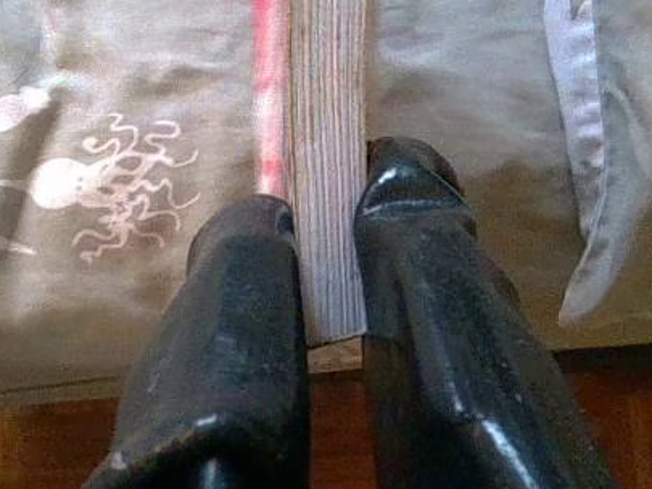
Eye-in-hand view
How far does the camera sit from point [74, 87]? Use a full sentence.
Judging by eye, point [74, 87] is 0.280 metres from the camera.

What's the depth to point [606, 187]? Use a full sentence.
The depth of point [606, 187] is 0.276 metres.

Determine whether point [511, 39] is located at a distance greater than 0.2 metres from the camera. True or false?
true

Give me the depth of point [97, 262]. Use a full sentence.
Along the camera's viewing axis, point [97, 262] is 0.281 metres out.

